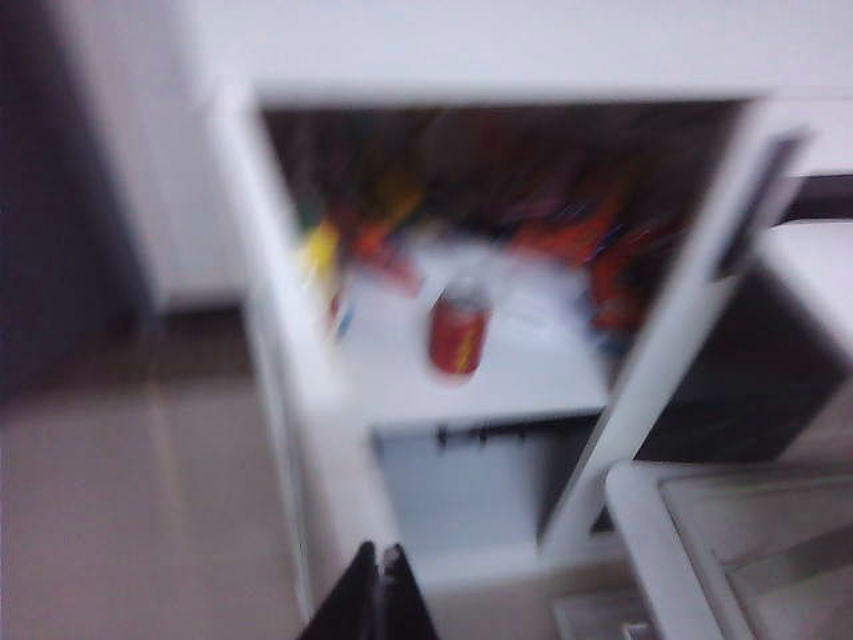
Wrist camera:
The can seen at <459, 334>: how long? 0.124 m
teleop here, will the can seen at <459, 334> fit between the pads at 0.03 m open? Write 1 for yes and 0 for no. 0
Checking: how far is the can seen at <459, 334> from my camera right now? 0.687 m
